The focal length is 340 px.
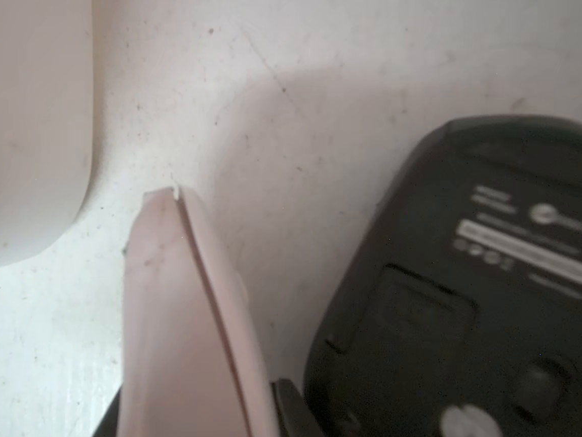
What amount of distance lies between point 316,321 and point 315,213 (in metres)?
0.032

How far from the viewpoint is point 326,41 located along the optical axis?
11.3cm

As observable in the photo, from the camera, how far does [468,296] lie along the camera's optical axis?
0.087 meters

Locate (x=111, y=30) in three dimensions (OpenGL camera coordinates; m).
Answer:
(-0.069, 0.068, -0.117)

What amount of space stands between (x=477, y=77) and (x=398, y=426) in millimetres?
90

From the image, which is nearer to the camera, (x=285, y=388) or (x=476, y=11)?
(x=285, y=388)

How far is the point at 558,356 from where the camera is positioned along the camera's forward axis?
0.084m

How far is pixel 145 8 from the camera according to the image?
0.380 feet

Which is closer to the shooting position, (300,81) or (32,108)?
(32,108)

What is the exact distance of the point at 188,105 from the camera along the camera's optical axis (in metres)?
0.116

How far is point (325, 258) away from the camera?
11.4cm

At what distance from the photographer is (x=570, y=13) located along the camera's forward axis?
0.109 metres

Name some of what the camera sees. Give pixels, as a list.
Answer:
- white mouse [190, 324]

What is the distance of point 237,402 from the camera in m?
0.063

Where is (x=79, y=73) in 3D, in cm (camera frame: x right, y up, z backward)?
(-7.3, 4.7, -10.3)

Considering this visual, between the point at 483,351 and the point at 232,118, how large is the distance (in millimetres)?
89

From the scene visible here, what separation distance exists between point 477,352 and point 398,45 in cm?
8.1
